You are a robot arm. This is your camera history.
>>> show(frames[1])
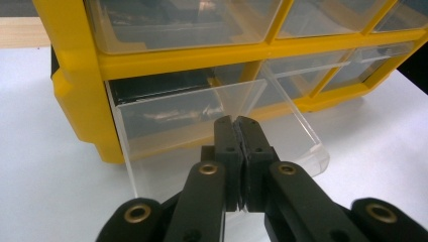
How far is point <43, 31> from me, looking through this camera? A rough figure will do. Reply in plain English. Depth: 31 cm.
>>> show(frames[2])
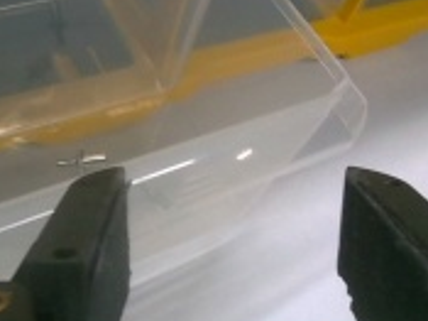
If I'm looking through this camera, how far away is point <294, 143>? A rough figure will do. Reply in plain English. About 15 cm.
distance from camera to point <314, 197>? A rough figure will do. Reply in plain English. Somewhere near 26 cm.
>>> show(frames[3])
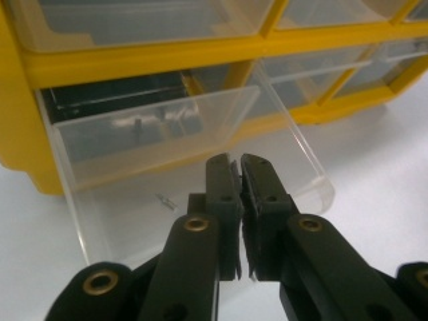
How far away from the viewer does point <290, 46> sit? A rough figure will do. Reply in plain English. Point <290, 46> sits about 17 cm away.
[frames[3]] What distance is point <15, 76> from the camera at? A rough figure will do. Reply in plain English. Depth: 10 cm.
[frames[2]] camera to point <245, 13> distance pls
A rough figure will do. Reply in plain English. 18 cm or so.
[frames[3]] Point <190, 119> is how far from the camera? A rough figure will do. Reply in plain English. Its depth is about 17 cm.
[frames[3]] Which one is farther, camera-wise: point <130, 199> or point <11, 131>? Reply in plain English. Point <130, 199> sits farther back.
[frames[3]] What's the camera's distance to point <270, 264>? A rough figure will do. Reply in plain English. The camera is 8 cm from point <270, 264>.
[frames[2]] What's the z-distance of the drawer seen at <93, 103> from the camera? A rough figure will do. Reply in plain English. About 22 cm from the camera.
